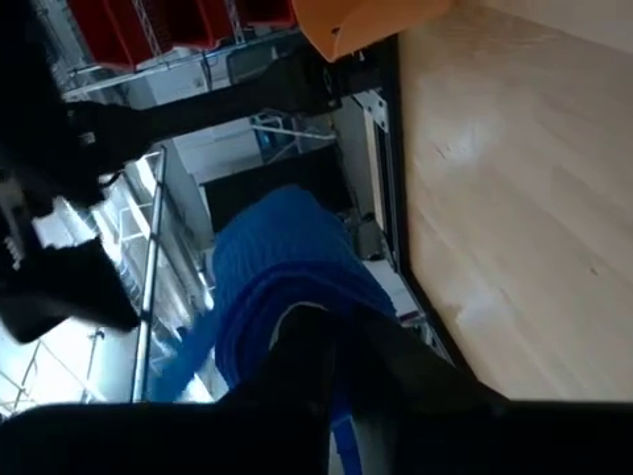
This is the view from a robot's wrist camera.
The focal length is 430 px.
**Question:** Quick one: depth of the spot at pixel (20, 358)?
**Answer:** 3.02m

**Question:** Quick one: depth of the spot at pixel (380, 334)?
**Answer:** 0.08m

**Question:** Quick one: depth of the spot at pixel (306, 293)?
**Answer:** 0.10m

